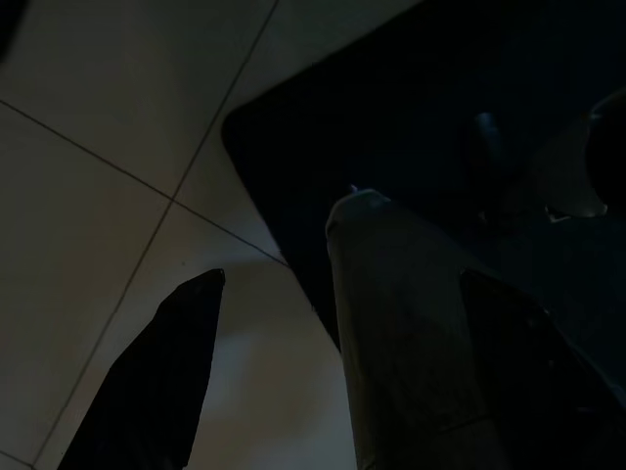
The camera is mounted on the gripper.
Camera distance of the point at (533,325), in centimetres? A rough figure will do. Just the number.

8

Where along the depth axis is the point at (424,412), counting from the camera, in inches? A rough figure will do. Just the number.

4

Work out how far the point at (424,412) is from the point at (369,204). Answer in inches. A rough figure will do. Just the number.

10

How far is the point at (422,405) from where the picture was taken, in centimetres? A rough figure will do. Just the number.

9

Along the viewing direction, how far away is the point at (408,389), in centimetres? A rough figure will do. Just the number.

10

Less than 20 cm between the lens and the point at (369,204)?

nope

